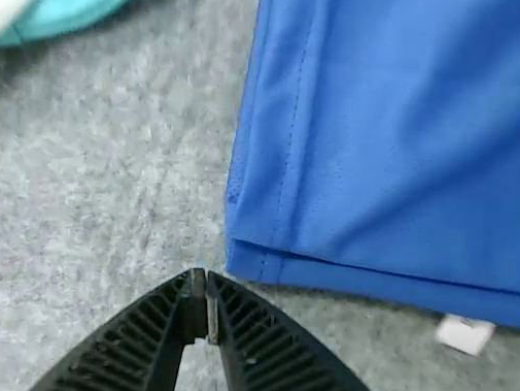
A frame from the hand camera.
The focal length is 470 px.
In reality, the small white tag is one centimetre wide.
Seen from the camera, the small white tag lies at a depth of fourteen centimetres.
